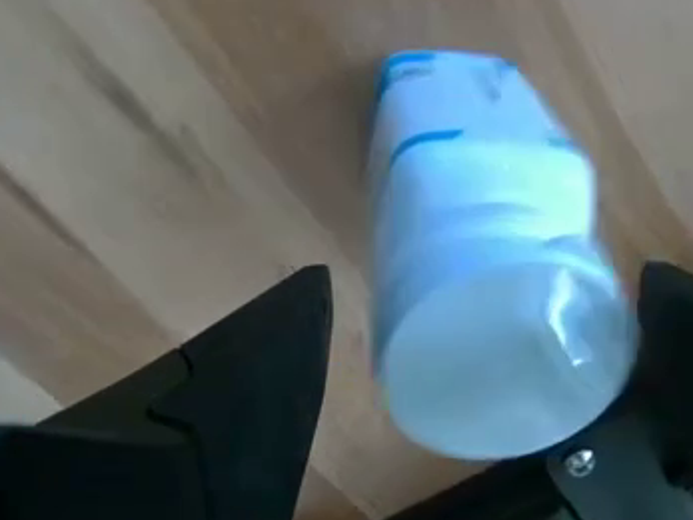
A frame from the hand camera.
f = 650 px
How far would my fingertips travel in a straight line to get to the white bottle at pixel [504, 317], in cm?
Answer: Something like 1.4 centimetres.
